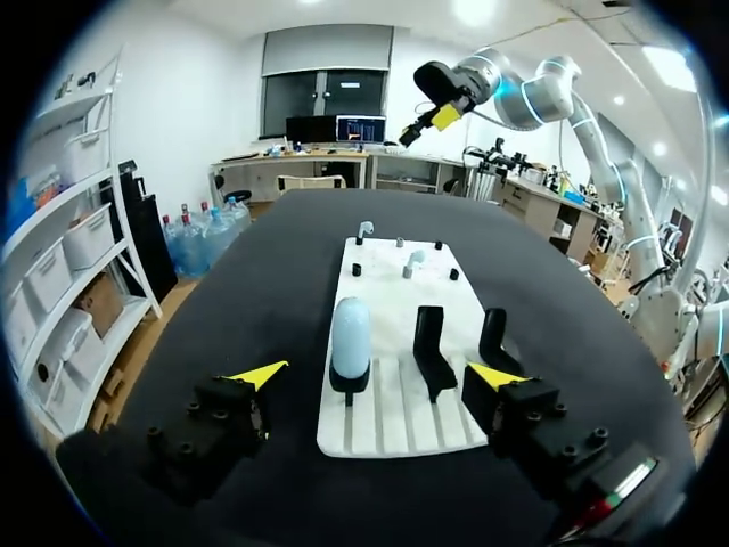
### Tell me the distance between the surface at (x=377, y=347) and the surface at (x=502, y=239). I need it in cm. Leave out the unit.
38.3

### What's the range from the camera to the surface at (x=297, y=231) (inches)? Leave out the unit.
15.4

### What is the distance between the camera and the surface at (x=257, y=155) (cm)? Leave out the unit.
198.4

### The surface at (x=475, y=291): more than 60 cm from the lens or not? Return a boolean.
False

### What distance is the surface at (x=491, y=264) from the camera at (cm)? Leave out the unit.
34.5

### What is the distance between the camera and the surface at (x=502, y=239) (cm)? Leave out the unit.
44.0

